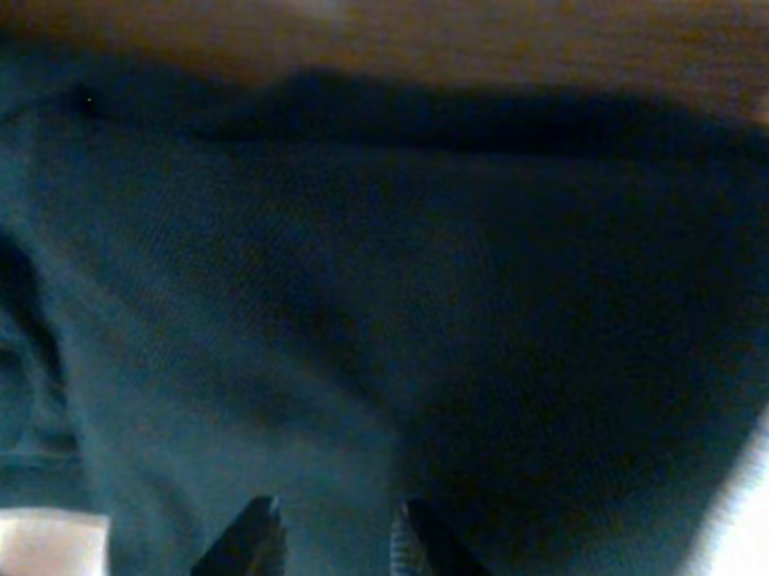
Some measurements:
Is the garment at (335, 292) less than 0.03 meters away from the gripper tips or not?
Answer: no
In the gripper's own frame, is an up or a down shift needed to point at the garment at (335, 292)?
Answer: up
